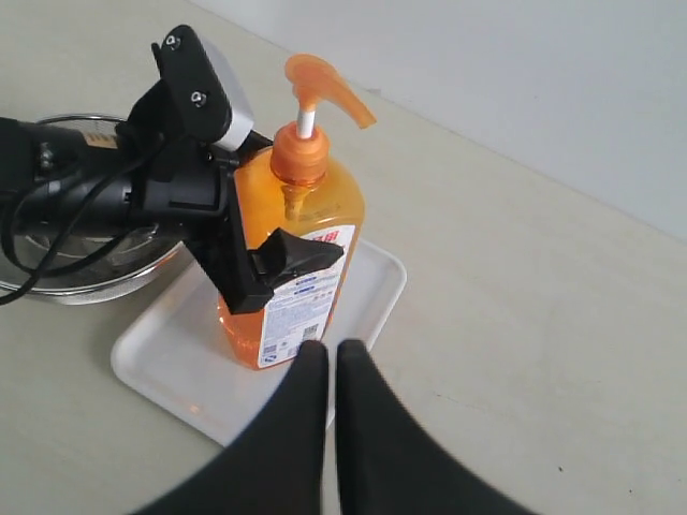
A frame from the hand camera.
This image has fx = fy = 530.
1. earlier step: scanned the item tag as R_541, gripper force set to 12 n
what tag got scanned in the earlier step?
R_541
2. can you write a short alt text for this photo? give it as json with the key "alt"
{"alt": "an orange pump bottle on a white tray, with a black gripper beside it and a round bowl at the left"}
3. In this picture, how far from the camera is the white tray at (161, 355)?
47.9 centimeters.
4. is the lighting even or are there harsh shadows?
soft and fairly even
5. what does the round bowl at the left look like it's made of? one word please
metal
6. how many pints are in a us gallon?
8 pints
